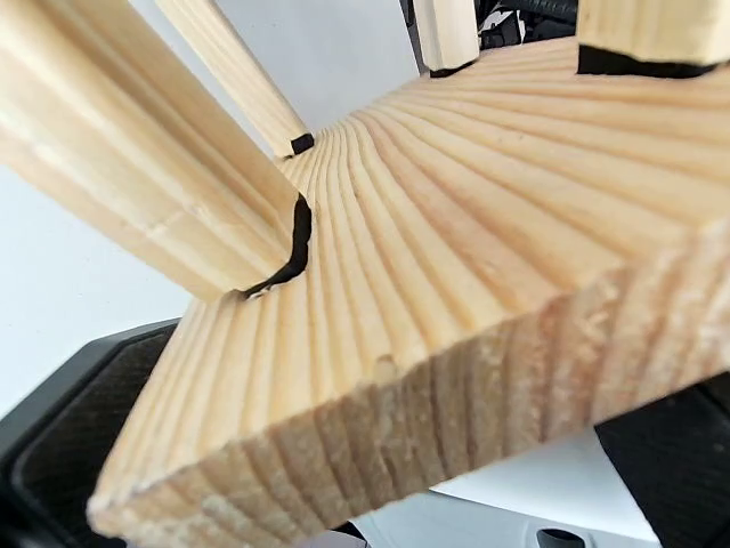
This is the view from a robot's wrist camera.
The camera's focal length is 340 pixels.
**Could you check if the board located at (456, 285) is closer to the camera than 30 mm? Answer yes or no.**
no

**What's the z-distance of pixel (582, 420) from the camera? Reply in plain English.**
Looks like 46 mm.

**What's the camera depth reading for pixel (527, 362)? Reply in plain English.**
40 mm from the camera.

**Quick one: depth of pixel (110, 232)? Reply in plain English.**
50 mm, roughly.

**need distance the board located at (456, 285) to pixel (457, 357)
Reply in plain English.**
Approximately 10 mm.

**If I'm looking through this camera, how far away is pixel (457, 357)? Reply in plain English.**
I'd estimate 39 mm.

